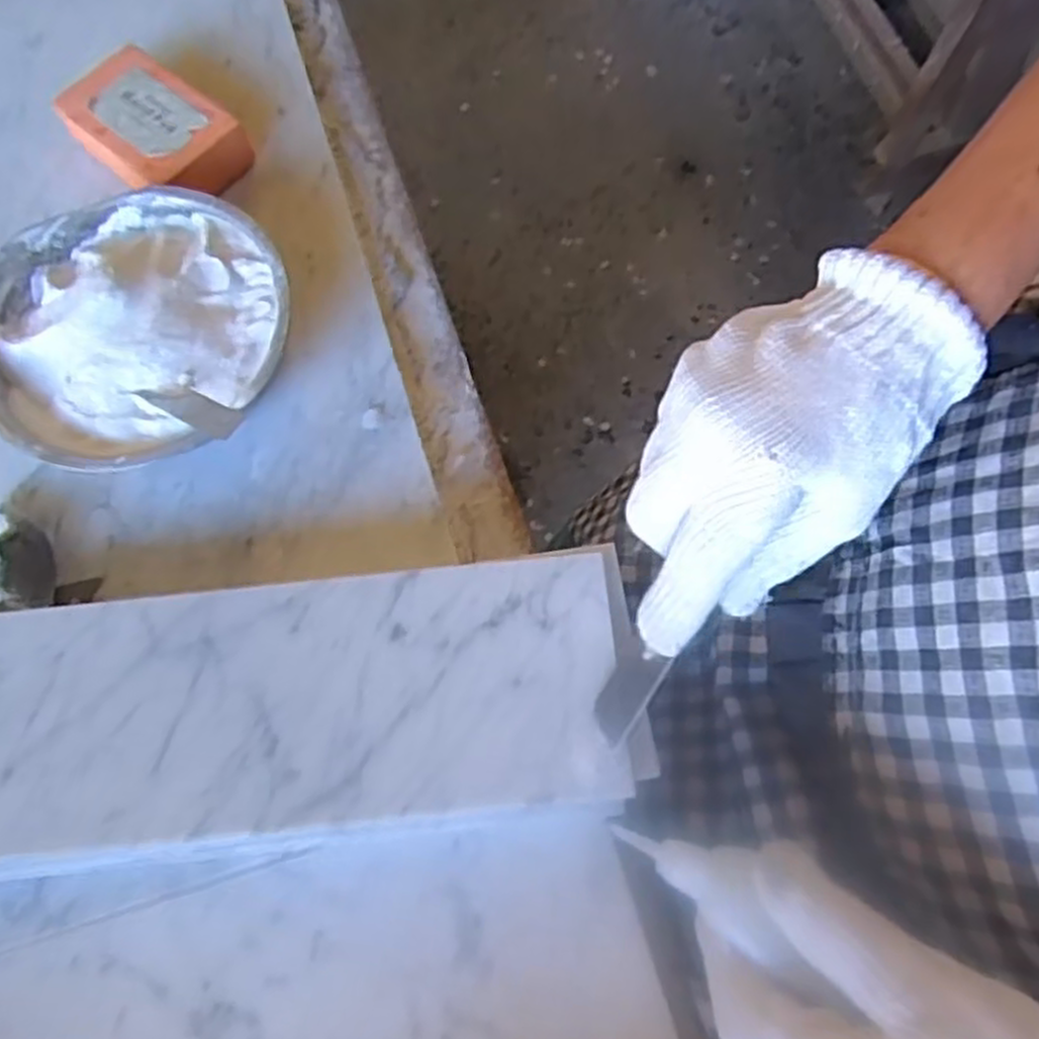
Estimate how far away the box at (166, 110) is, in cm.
45.2
